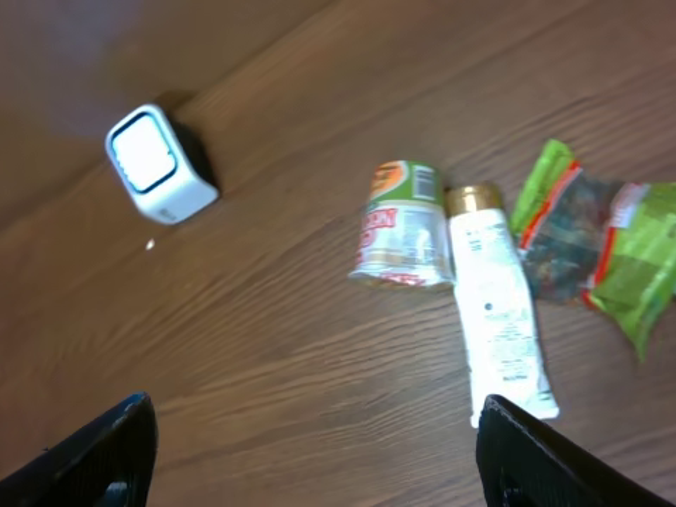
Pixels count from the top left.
Aligning the TCP with the tube requires a shift to the right.
In this image, the depth of the tube is roughly 39 cm.
